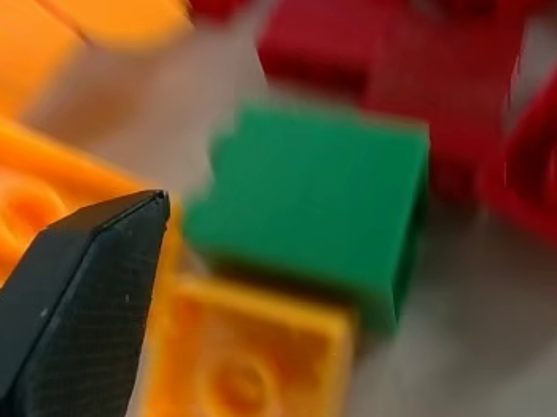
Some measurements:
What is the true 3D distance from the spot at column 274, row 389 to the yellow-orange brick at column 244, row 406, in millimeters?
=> 6 mm
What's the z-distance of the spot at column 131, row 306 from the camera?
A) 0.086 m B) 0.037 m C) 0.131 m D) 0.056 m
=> A
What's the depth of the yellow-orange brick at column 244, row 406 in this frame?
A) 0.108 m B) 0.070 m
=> A
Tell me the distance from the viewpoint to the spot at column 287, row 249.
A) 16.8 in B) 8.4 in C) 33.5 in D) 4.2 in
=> D
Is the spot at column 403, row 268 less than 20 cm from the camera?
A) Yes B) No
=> A
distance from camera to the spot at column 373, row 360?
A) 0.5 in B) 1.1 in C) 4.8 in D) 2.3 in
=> C
